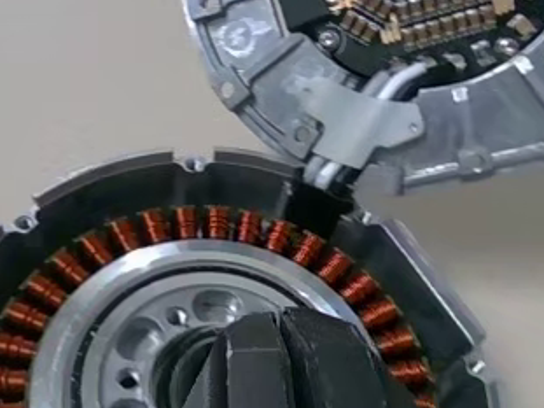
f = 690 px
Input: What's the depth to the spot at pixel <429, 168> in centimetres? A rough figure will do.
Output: about 13 cm
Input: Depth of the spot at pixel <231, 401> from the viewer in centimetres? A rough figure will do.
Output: about 7 cm
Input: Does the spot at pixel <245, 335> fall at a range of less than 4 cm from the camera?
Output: no
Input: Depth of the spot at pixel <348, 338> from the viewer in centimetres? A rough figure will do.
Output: about 8 cm
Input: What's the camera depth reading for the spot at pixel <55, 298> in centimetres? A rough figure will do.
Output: about 12 cm
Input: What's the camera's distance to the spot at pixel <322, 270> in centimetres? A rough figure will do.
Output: about 13 cm
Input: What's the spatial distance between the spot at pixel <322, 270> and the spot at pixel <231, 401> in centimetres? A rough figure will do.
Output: about 6 cm
